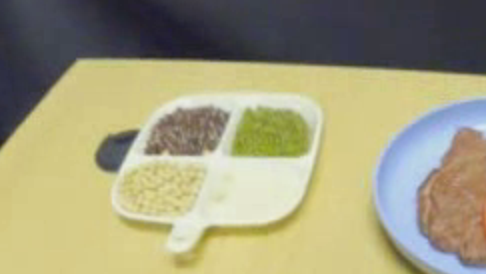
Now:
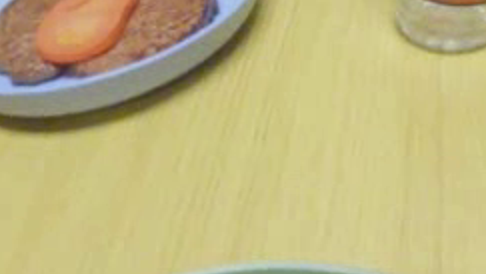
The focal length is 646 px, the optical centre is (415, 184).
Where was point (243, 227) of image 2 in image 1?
out of view
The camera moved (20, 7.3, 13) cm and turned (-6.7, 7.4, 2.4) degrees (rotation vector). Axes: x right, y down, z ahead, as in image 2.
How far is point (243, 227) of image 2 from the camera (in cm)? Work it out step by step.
Same point in image 1: out of view, so can't triangulate
Depth ≈ 25.1 cm
